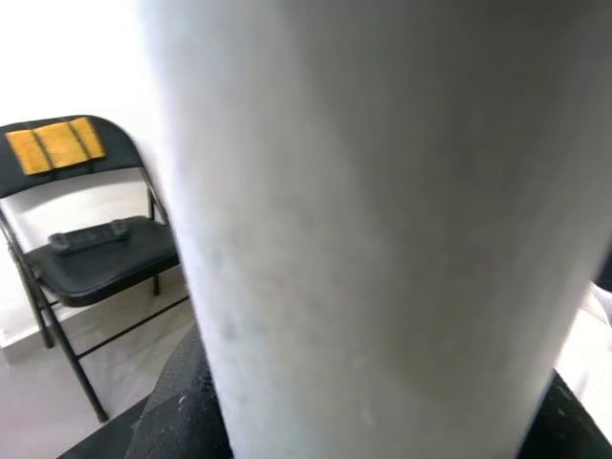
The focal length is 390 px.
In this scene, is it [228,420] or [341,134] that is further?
[228,420]

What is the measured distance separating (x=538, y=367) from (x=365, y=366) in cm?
2.7

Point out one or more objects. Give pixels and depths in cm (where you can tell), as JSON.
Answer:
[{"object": "folding chair", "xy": [97, 249]}, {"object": "leg", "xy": [382, 220], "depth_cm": 4.7}]

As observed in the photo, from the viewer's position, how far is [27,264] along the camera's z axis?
1.025m

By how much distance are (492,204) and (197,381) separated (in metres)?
0.053

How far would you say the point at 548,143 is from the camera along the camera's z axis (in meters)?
0.043

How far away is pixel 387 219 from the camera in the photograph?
0.154 feet

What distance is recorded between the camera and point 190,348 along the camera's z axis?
2.77 inches

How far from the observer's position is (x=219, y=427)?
0.206 feet

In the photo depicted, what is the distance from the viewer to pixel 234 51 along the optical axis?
43mm

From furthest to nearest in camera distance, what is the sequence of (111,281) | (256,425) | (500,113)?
1. (111,281)
2. (256,425)
3. (500,113)

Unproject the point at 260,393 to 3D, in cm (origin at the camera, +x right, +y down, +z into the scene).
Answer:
(-0.7, 2.6, 6.0)

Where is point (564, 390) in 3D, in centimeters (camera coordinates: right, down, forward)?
(4.3, 2.7, 6.3)

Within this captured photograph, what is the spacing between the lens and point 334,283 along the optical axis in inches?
1.98

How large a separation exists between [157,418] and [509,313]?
0.054 m

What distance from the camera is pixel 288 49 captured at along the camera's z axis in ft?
0.138

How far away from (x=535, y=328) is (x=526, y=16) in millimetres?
40

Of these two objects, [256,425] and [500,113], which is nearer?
[500,113]
